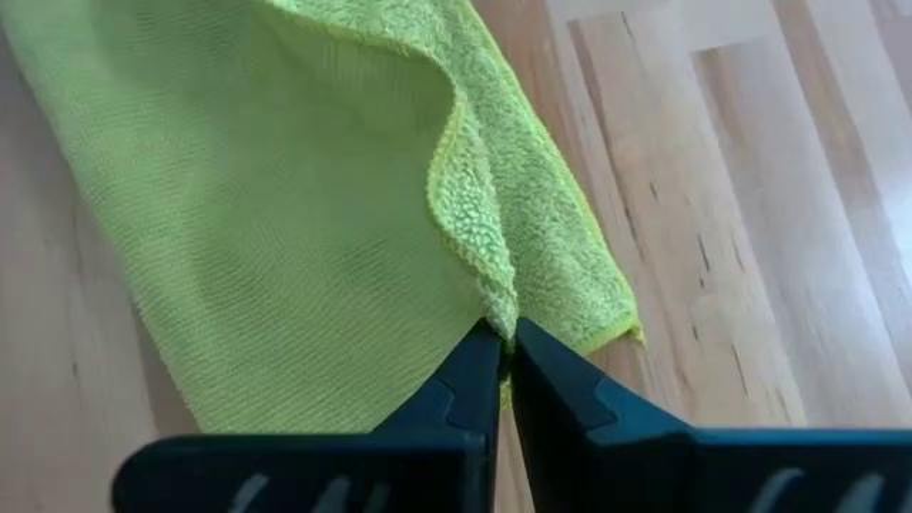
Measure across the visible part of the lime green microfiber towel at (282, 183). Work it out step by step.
True span ≈ 14.1 cm
Endpoints: (121, 261), (510, 73)
Span in pixels = sqrt((510 - 121)^2 + (261 - 73)^2) = 432 px
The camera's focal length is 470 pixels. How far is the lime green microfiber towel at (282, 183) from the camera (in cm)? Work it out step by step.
Distance from the camera = focal length * true span / span in pixels = 470 * 14.1 / 432 = 15.3 cm
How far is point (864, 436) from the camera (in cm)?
3.6
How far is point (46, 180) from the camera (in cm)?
15.3
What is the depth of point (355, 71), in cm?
14.7
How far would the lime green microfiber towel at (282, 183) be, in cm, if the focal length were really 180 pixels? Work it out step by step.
Distance from the camera = focal length * true span / span in pixels = 180 * 14.1 / 432 = 5.9 cm
